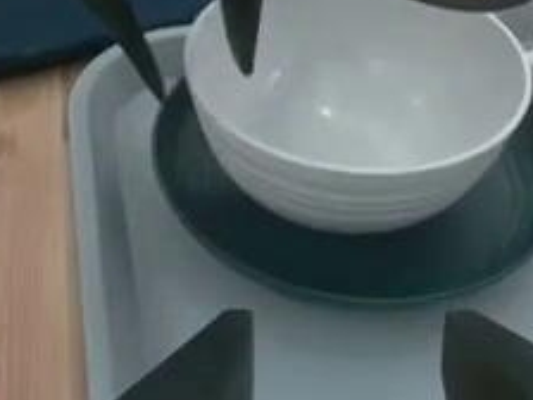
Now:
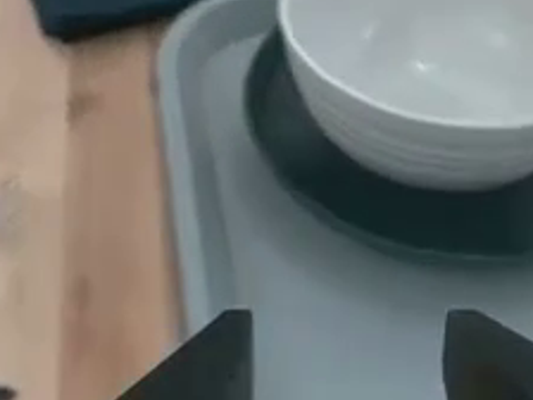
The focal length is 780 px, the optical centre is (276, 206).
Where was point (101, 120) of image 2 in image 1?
[11, 163]
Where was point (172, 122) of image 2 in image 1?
[80, 167]
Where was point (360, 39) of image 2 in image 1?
[268, 84]
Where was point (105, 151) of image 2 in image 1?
[14, 195]
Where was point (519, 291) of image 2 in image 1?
[421, 332]
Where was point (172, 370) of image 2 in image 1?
on the gripper
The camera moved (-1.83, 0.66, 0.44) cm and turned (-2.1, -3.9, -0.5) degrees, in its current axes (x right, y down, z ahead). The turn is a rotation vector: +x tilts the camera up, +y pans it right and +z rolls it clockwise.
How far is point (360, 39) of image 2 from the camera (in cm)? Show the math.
Same point in image 1: (268, 84)
Lens distortion: small
With the camera's turn undone = (268, 84) rotated by (2.1, 3.9, 0.5) degrees = (322, 54)
Disparity in x = 322 - 360 = -38 px
Pixels from centre = 322 - 276 = 46 px
Depth = (focal length · move right - pixels from centre · move ahead) / disparity = (780 · (-1.83) - 46 · 0.44) / (-38) = (-1427.4 - 20.24) / (-38) = -1447.64 / (-38) = 38.1 cm
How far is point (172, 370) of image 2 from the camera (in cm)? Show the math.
Same point in image 1: it moves with the camera, so can't triangulate
Depth ≈ 8.4 cm
